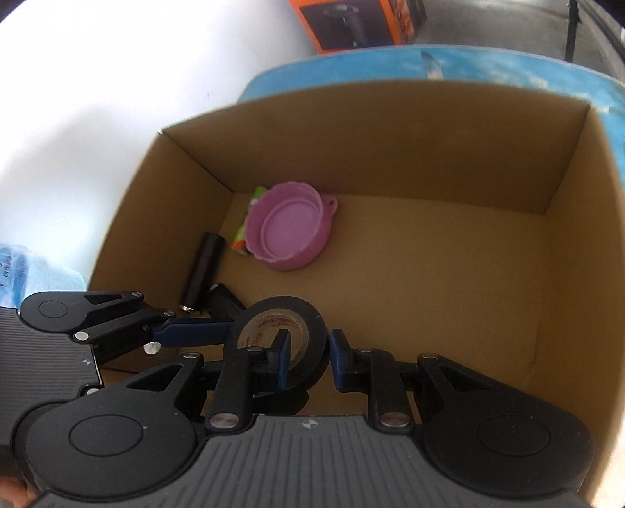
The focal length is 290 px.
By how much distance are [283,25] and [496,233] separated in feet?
4.27

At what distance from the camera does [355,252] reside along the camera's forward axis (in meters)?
0.21

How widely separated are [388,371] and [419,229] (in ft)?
0.46

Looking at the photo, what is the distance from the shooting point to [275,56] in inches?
38.67

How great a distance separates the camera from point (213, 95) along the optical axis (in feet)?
2.75

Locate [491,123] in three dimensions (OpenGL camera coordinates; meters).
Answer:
(0.088, 0.069, -0.109)

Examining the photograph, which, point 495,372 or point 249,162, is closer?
point 495,372

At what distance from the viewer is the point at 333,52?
1037mm

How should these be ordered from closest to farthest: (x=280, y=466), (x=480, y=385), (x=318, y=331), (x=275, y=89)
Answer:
(x=280, y=466)
(x=480, y=385)
(x=318, y=331)
(x=275, y=89)

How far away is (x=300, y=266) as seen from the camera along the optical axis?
22.4 cm

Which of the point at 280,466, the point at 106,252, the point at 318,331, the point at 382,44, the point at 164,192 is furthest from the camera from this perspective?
the point at 382,44

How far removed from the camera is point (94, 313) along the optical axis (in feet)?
0.42

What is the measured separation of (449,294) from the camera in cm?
17.5

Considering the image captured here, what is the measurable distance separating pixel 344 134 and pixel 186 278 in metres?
0.20

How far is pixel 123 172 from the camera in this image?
0.67 meters

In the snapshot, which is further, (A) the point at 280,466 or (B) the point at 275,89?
(B) the point at 275,89

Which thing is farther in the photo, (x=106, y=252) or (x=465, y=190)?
(x=106, y=252)

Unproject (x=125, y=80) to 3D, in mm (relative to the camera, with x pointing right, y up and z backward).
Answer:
(-512, 519, -568)

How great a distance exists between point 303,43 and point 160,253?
132.0cm

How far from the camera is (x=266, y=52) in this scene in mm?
936

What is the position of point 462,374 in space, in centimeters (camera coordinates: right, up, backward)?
(4.6, -3.3, -7.6)

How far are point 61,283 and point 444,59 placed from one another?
737 millimetres
